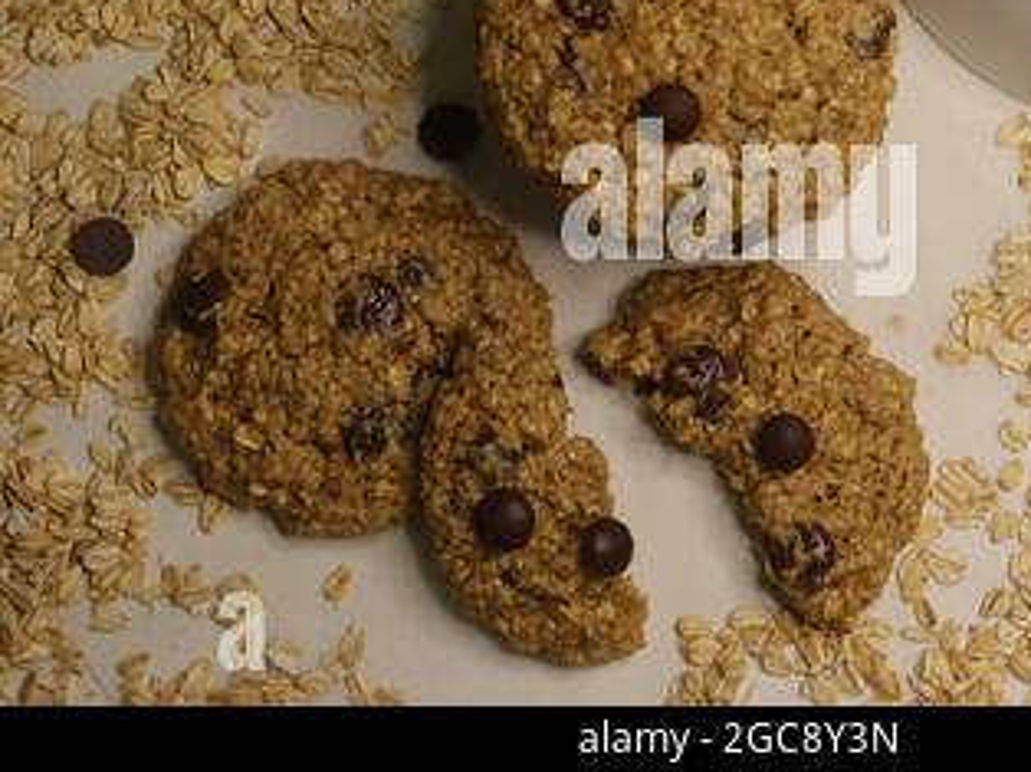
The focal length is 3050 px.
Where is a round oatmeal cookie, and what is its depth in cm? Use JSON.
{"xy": [684, 8], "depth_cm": 51.3}
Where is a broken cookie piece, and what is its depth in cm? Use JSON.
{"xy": [526, 494], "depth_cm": 54.5}
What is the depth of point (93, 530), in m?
0.564
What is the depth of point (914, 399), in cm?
57.8
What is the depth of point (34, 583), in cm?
56.3
